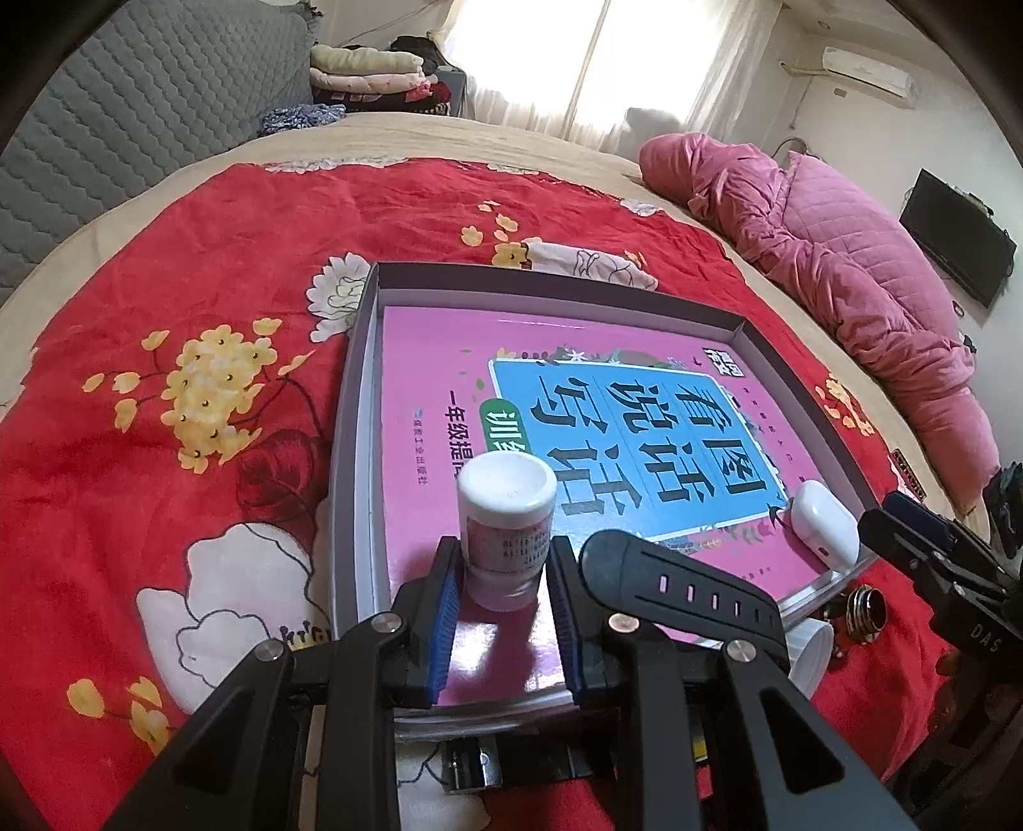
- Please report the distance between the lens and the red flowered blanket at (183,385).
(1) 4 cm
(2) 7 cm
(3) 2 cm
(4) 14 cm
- (4)
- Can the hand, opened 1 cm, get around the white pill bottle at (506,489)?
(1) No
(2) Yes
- (1)
